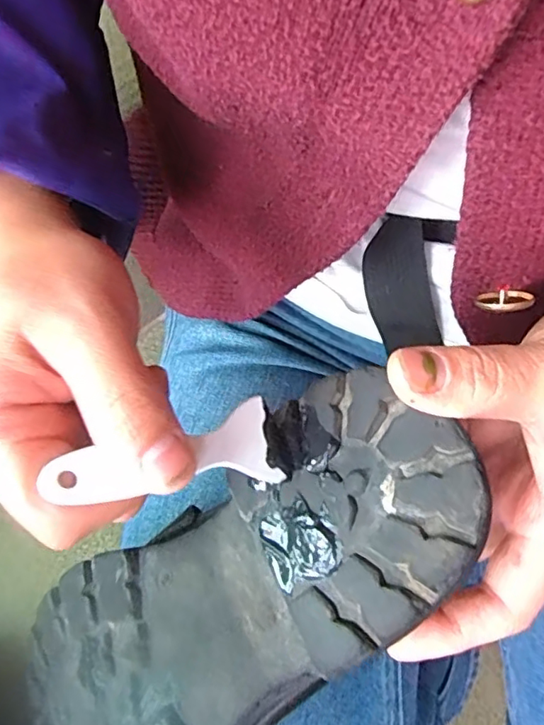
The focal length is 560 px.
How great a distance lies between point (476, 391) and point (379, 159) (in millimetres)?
81

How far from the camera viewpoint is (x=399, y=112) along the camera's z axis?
0.16 metres

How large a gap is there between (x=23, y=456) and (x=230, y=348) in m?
0.18

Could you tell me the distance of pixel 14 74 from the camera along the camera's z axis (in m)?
0.21

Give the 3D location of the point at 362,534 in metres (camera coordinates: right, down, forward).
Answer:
(0.027, 0.051, 0.169)

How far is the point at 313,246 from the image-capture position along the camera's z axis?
0.779ft

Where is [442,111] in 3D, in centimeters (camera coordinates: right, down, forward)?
(4.7, -7.0, 15.7)

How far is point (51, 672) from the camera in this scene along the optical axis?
9.71 inches

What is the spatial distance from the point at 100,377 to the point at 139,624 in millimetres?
117

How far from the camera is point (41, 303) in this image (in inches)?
6.15

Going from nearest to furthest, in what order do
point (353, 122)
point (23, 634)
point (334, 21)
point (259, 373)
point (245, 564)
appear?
point (334, 21) → point (353, 122) → point (245, 564) → point (259, 373) → point (23, 634)

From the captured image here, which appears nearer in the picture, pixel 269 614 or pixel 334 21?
pixel 334 21

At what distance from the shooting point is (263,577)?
0.20 metres

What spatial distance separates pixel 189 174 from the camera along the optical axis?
0.30m

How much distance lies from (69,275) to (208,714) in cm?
15.2

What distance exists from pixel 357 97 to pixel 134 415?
11.3cm

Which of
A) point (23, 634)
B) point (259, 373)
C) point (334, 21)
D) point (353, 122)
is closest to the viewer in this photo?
point (334, 21)

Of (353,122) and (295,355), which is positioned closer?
(353,122)

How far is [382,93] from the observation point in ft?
0.53

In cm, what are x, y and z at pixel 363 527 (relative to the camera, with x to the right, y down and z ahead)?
(2.8, 4.9, 16.9)

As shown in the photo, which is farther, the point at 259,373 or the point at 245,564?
the point at 259,373

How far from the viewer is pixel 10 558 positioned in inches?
16.90

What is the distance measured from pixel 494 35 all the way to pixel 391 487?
12.1 cm
